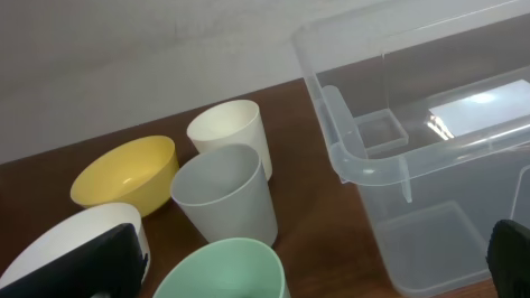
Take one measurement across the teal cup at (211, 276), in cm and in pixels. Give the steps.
True size: about 7.0 cm
Opposite edges: (167, 276), (284, 276)
Apparent size = 284 - 167 = 117 px
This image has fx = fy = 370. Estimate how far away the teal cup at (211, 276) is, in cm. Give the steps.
Distance from the camera = focal length * true size / apparent size = 370 * 7.0 / 117 = 22.1 cm
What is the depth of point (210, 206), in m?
0.271
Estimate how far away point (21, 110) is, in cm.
60.1
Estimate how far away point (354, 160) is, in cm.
18.1
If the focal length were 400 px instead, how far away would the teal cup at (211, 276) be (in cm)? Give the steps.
Distance from the camera = focal length * true size / apparent size = 400 * 7.0 / 117 = 23.9 cm
